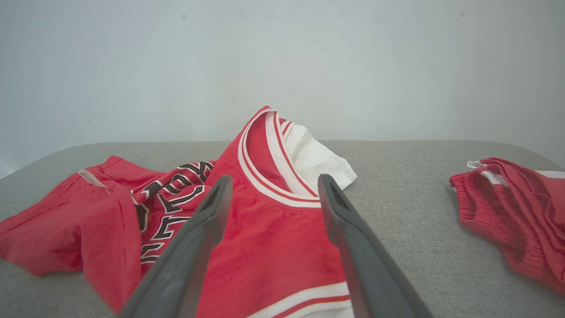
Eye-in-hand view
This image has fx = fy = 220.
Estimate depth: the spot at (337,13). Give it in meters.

Roughly 0.442 m from the viewpoint.

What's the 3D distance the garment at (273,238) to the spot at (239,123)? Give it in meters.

approx 0.455 m

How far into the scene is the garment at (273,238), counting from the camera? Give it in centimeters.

About 19.9 cm from the camera.

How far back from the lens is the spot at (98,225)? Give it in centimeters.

It's 19.0 cm away.

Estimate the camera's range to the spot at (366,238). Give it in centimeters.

7.4 cm, roughly.

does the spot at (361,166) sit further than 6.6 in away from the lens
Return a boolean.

True

